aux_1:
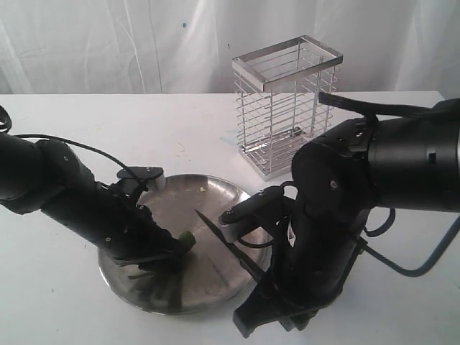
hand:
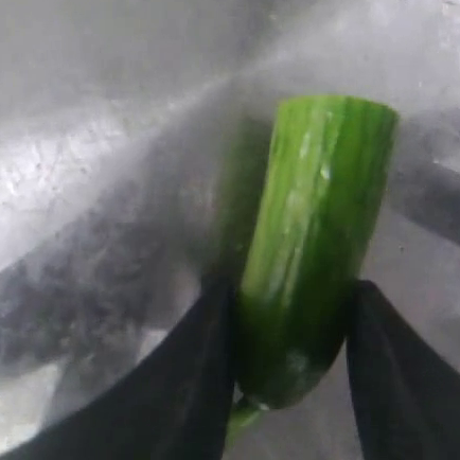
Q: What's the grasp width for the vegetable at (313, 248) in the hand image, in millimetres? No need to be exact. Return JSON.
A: {"estimate_mm": 23}
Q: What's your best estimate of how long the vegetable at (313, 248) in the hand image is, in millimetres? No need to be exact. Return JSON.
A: {"estimate_mm": 64}
